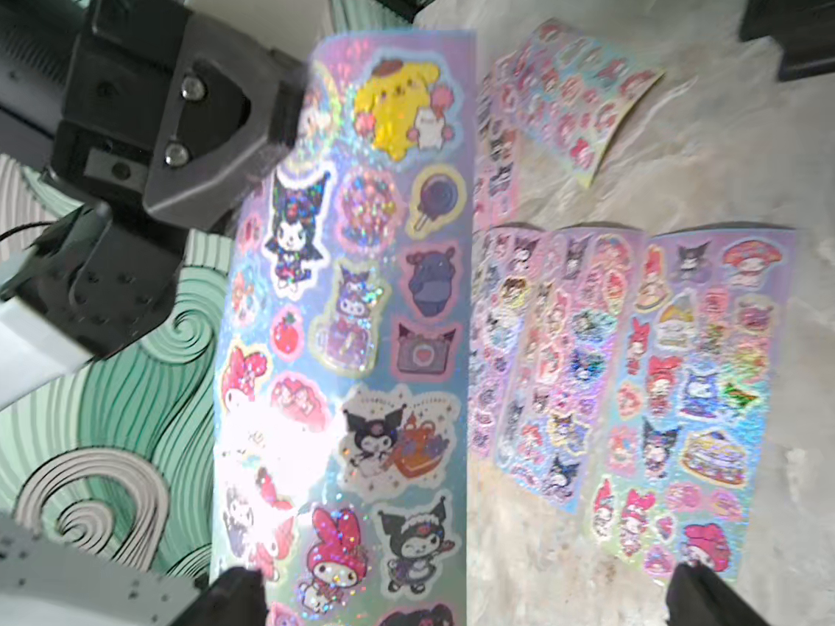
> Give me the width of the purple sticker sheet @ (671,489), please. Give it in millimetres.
78 mm
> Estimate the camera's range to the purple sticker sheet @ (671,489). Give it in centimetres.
25.2 cm
